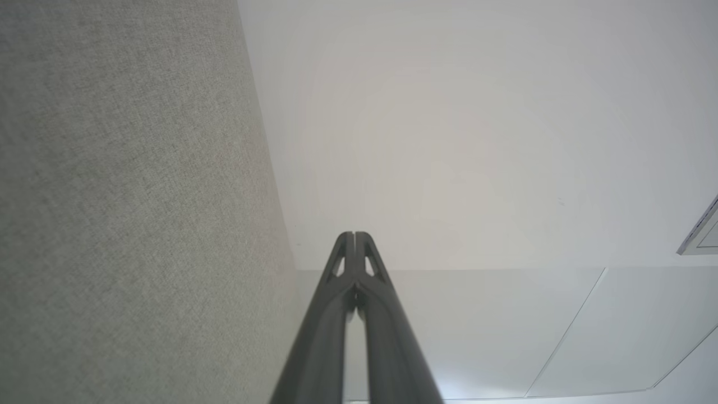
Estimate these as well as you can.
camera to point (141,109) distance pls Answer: Depth: 16.6 cm.
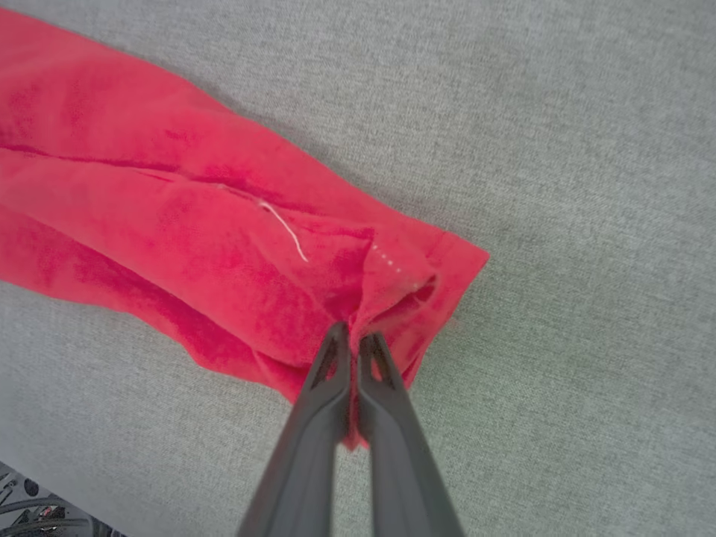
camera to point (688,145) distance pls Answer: Depth: 14.0 cm.
